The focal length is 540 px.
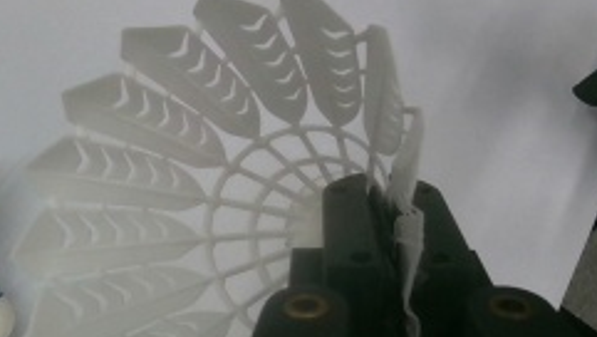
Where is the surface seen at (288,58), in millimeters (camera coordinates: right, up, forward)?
(-2, 29, 144)

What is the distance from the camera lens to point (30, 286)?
0.812 ft

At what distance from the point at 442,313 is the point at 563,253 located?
293 millimetres

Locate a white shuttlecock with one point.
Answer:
[271, 189]

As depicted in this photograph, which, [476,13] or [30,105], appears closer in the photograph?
[30,105]

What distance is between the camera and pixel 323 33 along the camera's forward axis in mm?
134

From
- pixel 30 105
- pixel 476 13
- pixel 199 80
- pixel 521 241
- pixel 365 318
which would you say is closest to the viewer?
pixel 365 318

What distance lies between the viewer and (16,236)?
0.25m

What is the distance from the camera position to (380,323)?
0.08 meters

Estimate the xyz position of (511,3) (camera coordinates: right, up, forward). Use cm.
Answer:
(15.7, 12.1, 39.1)

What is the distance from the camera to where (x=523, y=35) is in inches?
15.06

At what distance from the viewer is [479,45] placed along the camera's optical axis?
36.9 centimetres

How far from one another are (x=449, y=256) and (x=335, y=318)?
0.95 inches

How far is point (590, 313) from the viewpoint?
44.13 inches

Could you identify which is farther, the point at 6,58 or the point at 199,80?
the point at 6,58

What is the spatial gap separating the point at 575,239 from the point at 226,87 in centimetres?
27.6

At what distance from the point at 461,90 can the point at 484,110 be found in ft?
0.07

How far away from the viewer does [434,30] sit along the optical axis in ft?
1.19
